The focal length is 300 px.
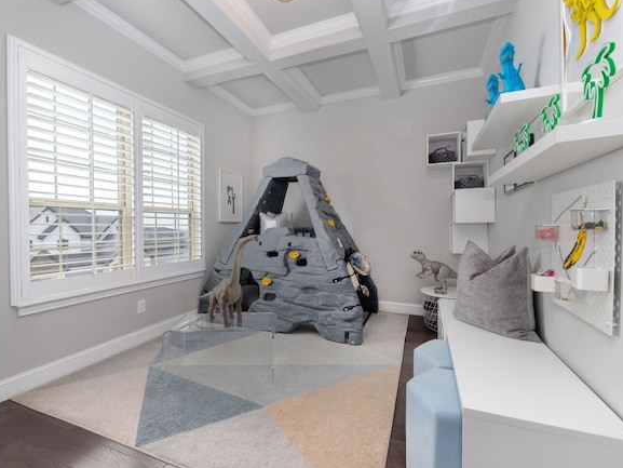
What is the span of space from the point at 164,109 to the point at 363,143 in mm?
2114

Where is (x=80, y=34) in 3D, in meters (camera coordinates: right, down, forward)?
(-1.61, -1.39, 2.02)

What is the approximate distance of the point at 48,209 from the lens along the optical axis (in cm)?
185

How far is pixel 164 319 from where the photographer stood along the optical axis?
2744mm

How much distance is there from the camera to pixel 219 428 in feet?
4.86

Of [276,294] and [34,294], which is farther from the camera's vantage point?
[276,294]

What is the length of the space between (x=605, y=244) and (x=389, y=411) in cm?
123

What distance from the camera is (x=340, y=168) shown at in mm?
3625

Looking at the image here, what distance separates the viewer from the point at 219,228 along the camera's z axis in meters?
3.43

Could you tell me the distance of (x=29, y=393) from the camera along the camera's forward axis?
68.5 inches

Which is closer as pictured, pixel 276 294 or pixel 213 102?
pixel 276 294

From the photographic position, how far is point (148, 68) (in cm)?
253

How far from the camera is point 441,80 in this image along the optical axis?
10.4 ft

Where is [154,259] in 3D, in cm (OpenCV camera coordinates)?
(-138, 23, 261)

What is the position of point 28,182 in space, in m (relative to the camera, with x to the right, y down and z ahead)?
(-1.69, -0.31, 1.74)

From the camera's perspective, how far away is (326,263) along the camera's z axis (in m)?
2.60

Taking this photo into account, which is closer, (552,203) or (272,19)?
(552,203)

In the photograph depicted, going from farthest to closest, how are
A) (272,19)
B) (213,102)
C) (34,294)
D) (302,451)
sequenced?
1. (213,102)
2. (272,19)
3. (34,294)
4. (302,451)

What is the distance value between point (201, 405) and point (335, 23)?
2824 millimetres

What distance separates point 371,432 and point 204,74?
10.2 ft

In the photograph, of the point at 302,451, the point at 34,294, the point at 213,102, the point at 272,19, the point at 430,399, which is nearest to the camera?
the point at 430,399

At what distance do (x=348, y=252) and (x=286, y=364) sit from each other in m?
1.24

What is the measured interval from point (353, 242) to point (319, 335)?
3.54 ft
